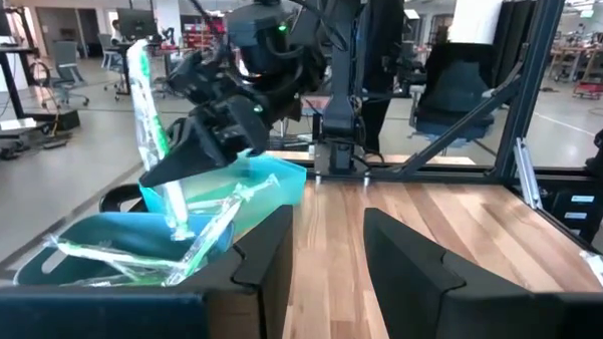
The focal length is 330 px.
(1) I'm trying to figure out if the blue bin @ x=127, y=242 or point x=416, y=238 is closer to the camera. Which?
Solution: point x=416, y=238
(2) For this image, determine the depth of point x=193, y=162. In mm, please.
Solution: 327mm
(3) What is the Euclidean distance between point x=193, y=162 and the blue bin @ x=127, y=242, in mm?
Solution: 199mm
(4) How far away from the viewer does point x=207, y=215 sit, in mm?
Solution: 430mm
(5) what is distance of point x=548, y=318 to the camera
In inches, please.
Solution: 1.5in
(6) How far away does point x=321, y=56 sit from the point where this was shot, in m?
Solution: 0.433m
